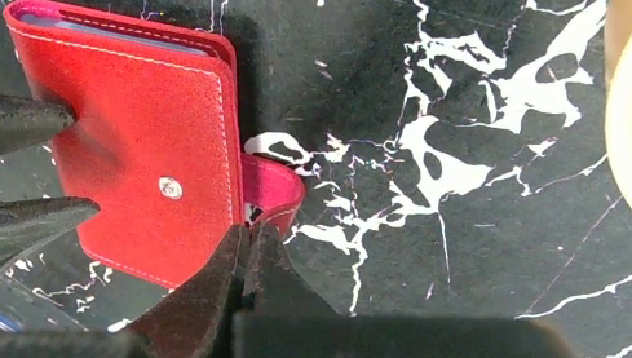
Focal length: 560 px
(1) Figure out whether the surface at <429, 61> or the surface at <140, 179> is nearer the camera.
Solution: the surface at <429, 61>
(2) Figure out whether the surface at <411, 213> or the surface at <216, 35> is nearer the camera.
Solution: the surface at <216, 35>
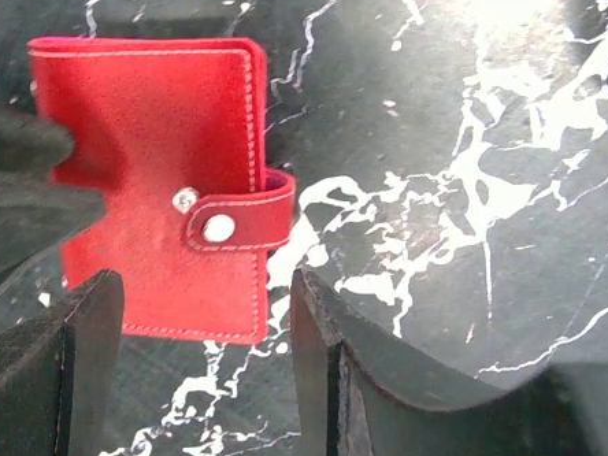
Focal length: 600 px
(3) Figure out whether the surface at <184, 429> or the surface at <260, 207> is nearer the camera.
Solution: the surface at <260, 207>
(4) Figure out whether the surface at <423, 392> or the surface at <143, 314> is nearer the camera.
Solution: the surface at <423, 392>
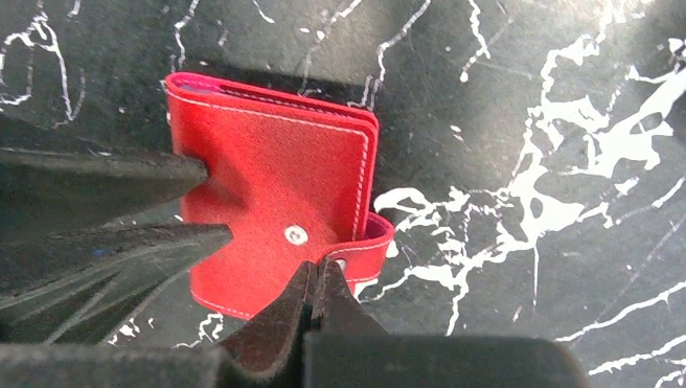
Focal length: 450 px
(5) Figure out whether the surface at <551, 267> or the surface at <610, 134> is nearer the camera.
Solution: the surface at <610, 134>
